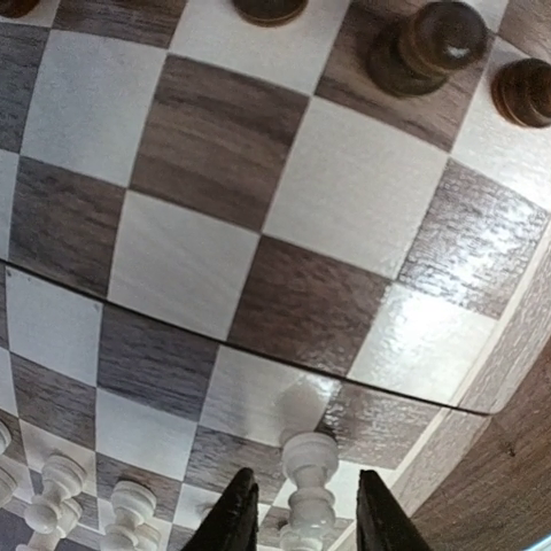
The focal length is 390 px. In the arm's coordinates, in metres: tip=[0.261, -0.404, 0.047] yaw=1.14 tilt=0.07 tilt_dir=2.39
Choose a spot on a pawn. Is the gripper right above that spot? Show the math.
Pawn: at (535, 92)
Spot straight below the gripper: (308, 487)
Error right in the image ≈ 0.041 m
Error up in the image ≈ 0.096 m
Image right, in the arm's axes = (cos(yaw), sin(yaw)) = (cos(1.14), sin(1.14)) = (0.418, 0.909)
Image up, in the arm's axes = (-sin(yaw), cos(yaw)) = (-0.909, 0.418)
Move = error right × image right + error up × image up = 0.041 × (0.418, 0.909) + 0.096 × (-0.909, 0.418) = (-0.070, 0.077) m
Goal = tip + move = (0.261, -0.404) + (-0.070, 0.077) = (0.191, -0.327) m
Length of the move = √((-0.070)² + 0.077²) = 0.104 m
Lined up (within 0.02 m)? 0.104 ≥ 0.02, so no
